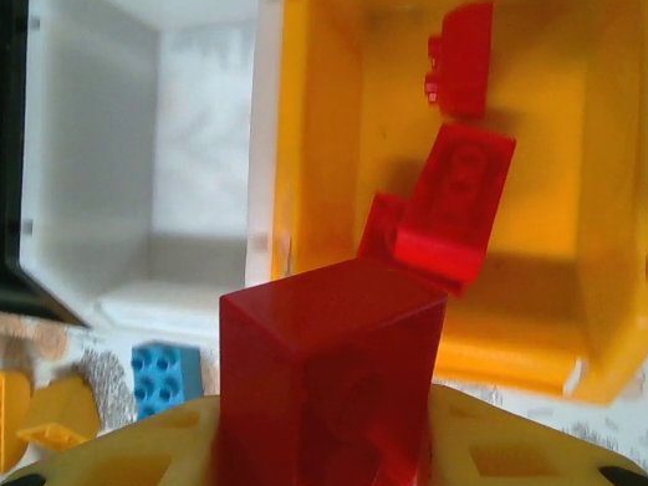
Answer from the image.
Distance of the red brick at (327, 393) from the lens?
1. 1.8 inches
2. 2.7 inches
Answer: 2
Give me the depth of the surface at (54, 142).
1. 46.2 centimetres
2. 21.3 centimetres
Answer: 2
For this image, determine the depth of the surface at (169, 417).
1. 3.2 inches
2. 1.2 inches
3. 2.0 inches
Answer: 1
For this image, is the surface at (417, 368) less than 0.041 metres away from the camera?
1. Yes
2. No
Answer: 2
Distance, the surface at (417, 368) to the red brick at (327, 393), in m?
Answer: 0.019 metres
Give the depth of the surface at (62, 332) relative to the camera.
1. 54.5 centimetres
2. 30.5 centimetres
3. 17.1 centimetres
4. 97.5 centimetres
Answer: 2
